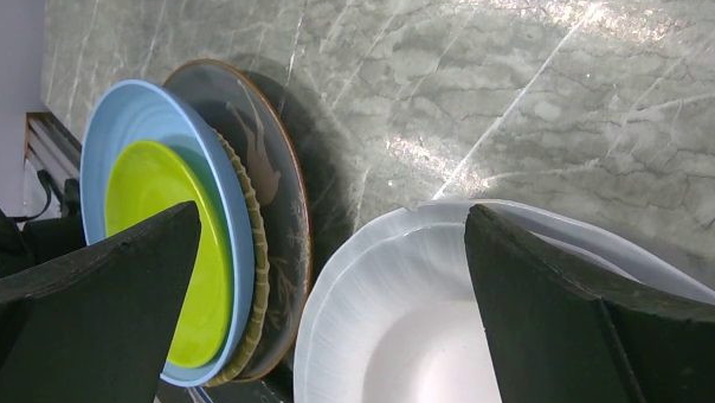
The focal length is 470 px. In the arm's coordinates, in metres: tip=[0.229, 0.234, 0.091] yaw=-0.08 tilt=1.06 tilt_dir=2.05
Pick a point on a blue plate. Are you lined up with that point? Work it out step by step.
Blue plate: pixel (137, 109)
Going straight down, the gripper lands at: (404, 203)
Error right in the picture ≈ -0.216 m
Error up in the picture ≈ 0.044 m
Picture right, in the arm's axes = (cos(yaw), sin(yaw)) = (cos(-0.08), sin(-0.08)) = (0.997, -0.080)
Picture up, in the arm's axes = (-sin(yaw), cos(yaw)) = (0.080, 0.997)
Move = error right × picture right + error up × picture up = -0.216 × (0.997, -0.080) + 0.044 × (0.080, 0.997) = (-0.212, 0.061) m
Target = tip + move = (0.229, 0.234) + (-0.212, 0.061) = (0.017, 0.295) m
Length of the move = √((-0.212)² + 0.061²) = 0.221 m
Lined up (within 0.02 m)? 0.221 ≥ 0.02, so no
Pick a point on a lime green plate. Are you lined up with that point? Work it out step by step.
Lime green plate: pixel (150, 178)
Going straight down, the gripper lands at: (404, 203)
Error right in the picture ≈ -0.203 m
Error up in the picture ≈ -0.002 m
Picture right, in the arm's axes = (cos(yaw), sin(yaw)) = (cos(-0.08), sin(-0.08)) = (0.997, -0.080)
Picture up, in the arm's axes = (-sin(yaw), cos(yaw)) = (0.080, 0.997)
Move = error right × picture right + error up × picture up = -0.203 × (0.997, -0.080) + (-0.002) × (0.080, 0.997) = (-0.203, 0.014) m
Target = tip + move = (0.229, 0.234) + (-0.203, 0.014) = (0.026, 0.248) m
Length of the move = √((-0.203)² + 0.014²) = 0.203 m
Lined up (within 0.02 m)? 0.203 ≥ 0.02, so no
